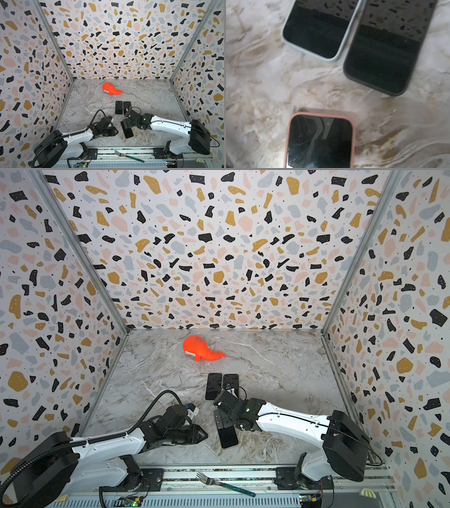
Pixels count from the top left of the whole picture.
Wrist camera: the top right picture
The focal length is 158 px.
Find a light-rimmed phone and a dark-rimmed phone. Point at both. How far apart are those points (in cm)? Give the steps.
Light-rimmed phone: pixel (319, 8), depth ≈ 18.1 cm
Dark-rimmed phone: pixel (392, 27), depth ≈ 17.3 cm
Offset across the image ≈ 8.5 cm
Depth offset = 18.1 − 17.3 = 0.8 cm
Distance = √(offset across the image² + depth offset²) = √(8.5² + 0.8²) = 8.5 cm
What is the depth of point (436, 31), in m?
0.179
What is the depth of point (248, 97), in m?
0.190
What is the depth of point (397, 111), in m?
0.176
